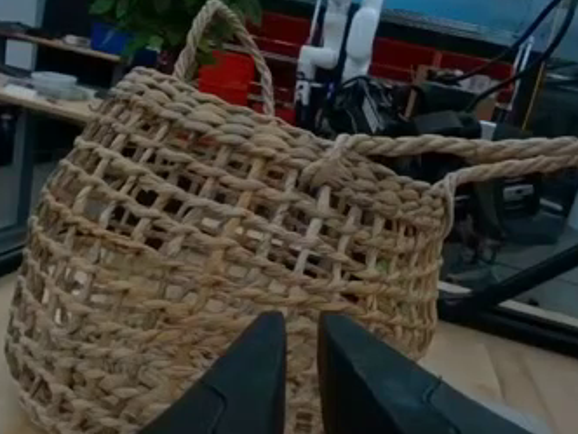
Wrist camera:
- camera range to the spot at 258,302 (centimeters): 25.9
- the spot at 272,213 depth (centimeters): 26.4
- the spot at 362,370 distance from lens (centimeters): 7.9
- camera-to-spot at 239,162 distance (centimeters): 26.6
